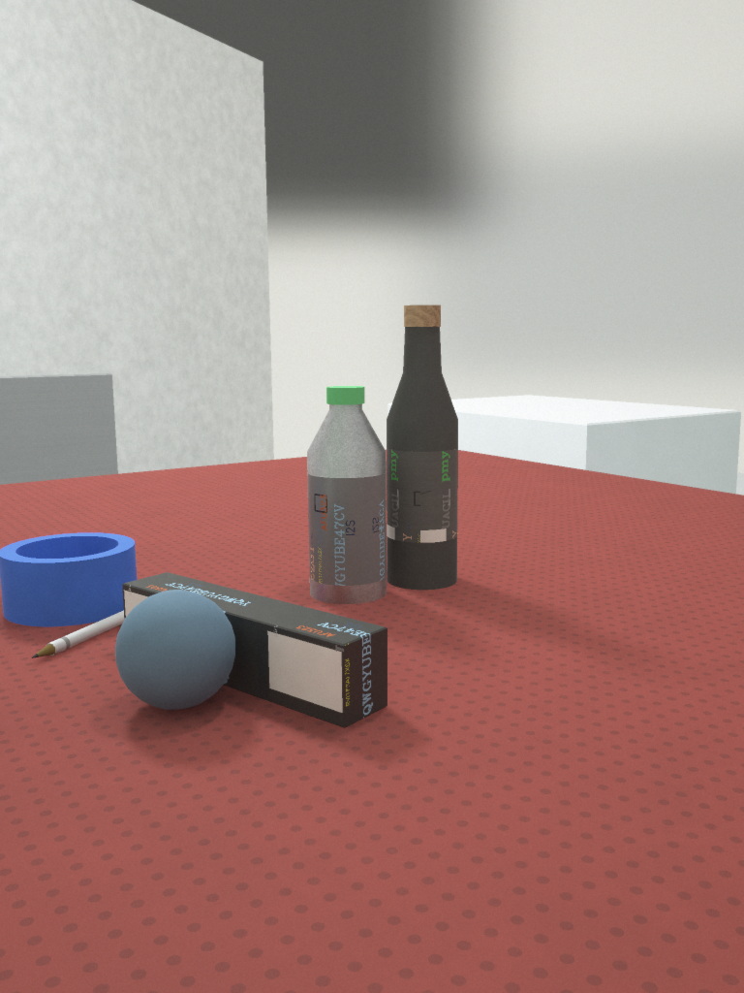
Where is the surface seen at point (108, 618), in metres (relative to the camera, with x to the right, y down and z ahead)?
(-0.190, 0.088, 0.644)

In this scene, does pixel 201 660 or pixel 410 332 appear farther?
pixel 410 332

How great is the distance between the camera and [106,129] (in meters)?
4.419

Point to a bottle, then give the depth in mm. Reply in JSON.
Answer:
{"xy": [421, 463], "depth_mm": 721}

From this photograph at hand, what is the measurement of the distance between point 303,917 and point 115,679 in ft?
0.876

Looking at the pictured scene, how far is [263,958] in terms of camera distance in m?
0.303

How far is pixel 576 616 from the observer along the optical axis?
66.7cm

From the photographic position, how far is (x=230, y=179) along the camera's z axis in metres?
5.330

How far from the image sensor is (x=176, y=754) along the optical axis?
0.451 meters

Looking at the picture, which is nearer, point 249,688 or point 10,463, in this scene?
point 249,688

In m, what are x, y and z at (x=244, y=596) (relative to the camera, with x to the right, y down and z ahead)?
(-0.080, 0.063, 0.559)

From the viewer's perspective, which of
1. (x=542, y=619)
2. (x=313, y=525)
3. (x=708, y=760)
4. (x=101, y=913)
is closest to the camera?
(x=101, y=913)

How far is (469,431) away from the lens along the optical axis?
2171 mm

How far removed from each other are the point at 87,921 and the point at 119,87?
4844mm

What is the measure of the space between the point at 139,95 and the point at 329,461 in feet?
14.988

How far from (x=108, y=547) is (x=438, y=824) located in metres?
0.430

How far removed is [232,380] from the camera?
216.27 inches

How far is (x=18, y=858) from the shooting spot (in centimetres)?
36.2
